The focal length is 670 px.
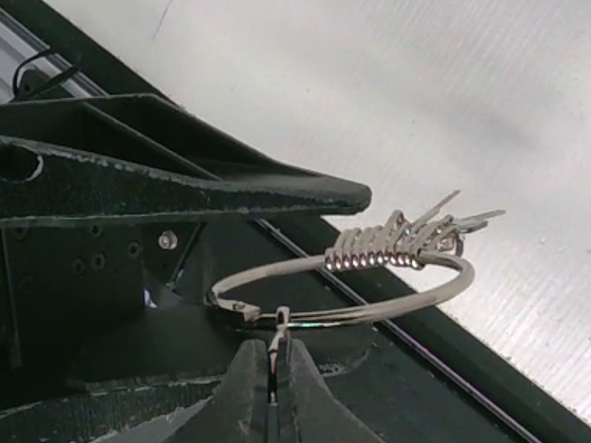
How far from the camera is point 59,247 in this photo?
0.613ft

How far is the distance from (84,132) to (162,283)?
1.081ft

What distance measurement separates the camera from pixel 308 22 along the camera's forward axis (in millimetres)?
415

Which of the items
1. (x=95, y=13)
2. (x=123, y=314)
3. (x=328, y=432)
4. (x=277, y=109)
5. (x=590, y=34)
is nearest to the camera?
(x=328, y=432)

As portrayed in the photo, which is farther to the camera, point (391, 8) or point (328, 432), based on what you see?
point (391, 8)

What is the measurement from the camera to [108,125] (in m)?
0.182

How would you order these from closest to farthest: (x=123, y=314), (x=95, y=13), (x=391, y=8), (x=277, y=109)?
(x=123, y=314) < (x=391, y=8) < (x=277, y=109) < (x=95, y=13)

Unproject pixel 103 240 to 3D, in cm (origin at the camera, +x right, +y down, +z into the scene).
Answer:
(-5.7, 0.6, 19.9)

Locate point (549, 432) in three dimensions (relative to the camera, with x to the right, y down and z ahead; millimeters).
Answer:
(147, 122, 382)

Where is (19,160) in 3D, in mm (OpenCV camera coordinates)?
(-60, -13, 146)

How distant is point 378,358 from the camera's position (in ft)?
1.407

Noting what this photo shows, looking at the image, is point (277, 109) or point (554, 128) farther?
point (277, 109)

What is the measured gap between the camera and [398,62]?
0.393 metres

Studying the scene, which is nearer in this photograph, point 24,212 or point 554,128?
point 24,212

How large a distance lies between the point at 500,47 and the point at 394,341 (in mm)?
183

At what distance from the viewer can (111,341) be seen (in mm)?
189

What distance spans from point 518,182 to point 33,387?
0.942 ft

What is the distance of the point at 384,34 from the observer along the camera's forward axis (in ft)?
1.294

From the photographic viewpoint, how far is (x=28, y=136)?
17.3 cm

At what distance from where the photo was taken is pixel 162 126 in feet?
0.639

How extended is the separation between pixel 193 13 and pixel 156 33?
34mm

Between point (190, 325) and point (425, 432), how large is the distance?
10.61 inches

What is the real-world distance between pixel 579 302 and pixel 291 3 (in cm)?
24.2
